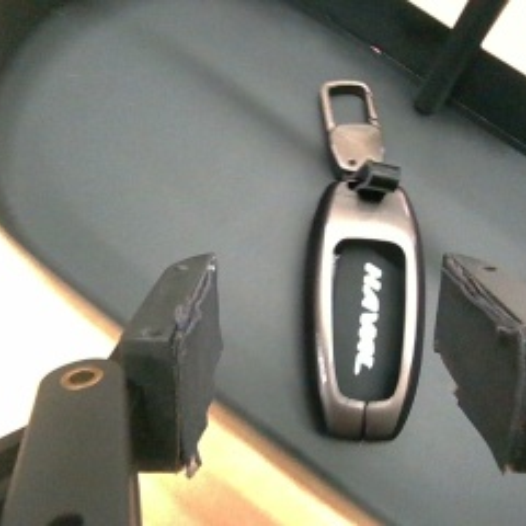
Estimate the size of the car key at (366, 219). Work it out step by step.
Physical size ~ 13.6 cm
Edge pixels: (366, 84), (366, 439)
Apparent size = 439 - 84 = 355 px
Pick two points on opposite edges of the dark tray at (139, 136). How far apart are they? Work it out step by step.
Physical size ~ 15.9 cm
Edge pixels: (233, 407), (487, 55)
Apparent size = sqrt((487 - 233)**2 + (407 - 55)**2) = 434 px
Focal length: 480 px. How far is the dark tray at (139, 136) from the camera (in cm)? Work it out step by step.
Distance from the camera = focal length * physical size / apparent size = 480 * 15.9 / 434 = 17.6 cm
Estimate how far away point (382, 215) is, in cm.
16.7
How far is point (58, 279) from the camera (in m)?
0.168
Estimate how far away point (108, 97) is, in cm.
19.0
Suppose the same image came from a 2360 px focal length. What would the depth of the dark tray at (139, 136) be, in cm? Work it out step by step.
Distance from the camera = focal length * physical size / apparent size = 2360 * 15.9 / 434 = 86.5 cm
